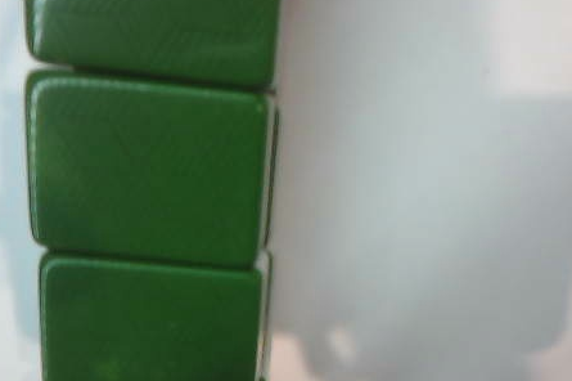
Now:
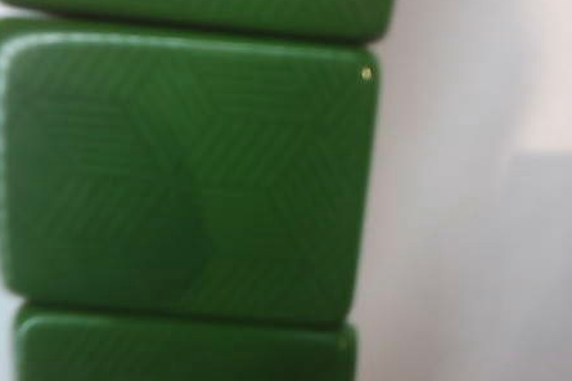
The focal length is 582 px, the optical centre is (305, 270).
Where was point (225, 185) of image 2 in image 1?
[174, 176]
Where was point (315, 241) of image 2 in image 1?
[230, 211]
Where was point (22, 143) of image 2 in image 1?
[49, 148]
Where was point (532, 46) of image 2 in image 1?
[405, 92]
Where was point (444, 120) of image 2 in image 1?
[345, 143]
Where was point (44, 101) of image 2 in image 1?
[63, 122]
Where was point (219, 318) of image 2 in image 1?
[170, 261]
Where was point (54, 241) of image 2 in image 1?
[66, 210]
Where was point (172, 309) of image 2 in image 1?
[140, 255]
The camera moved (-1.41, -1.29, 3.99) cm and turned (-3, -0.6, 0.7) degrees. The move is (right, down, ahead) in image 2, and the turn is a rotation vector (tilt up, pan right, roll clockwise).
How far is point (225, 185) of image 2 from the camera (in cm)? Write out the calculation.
Match in image 1: (174, 176)
Lens distortion: small
With the camera's turn undone = (174, 176) rotated by (3, 0.6, -0.7) degrees = (178, 146)
Shift in x = 178 - 225 = -47 px
Pixels from centre = 178 - 305 = -127 px
Depth = (focal length * move right - pixels from centre * move ahead) / shift = (582 * (-1.41) - (-127) * 3.99) / (-47) = (-820.62 - (-506.73)) / (-47) = -313.89 / (-47) = 6.7 cm
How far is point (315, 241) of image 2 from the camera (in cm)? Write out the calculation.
Match in image 1: (230, 211)
Lens distortion: small
With the camera's turn undone = (230, 211) rotated by (3, 0.6, -0.7) degrees = (235, 181)
Shift in x = 235 - 315 = -80 px
Pixels from centre = 235 - 305 = -70 px
Depth = (focal length * move right - pixels from centre * move ahead) / shift = (582 * (-1.41) - (-70) * 3.99) / (-80) = (-820.62 - (-279.3)) / (-80) = -541.32 / (-80) = 6.8 cm
